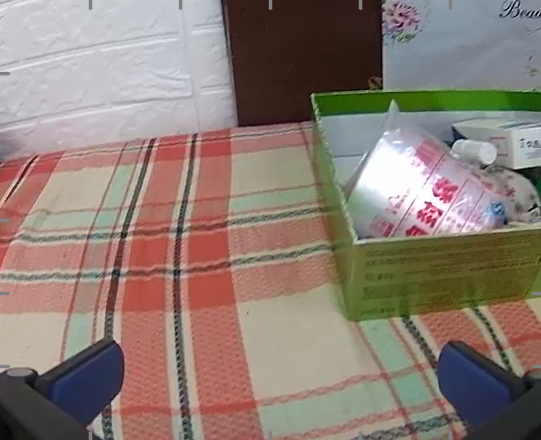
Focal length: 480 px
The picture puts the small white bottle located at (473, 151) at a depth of 331 mm.
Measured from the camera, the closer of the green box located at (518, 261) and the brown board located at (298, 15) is the green box.
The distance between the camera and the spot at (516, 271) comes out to 282 mm.
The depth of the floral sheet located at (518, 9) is 491 mm.
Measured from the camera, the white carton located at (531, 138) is 330 mm away.
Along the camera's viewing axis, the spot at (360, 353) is 281 mm out.
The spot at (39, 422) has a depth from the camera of 74 mm.
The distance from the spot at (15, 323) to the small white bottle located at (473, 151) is 359 mm.
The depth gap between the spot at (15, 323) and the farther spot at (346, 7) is 169 mm.
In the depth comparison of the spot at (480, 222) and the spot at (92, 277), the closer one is the spot at (480, 222).
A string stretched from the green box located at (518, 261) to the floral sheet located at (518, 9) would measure 383 mm.
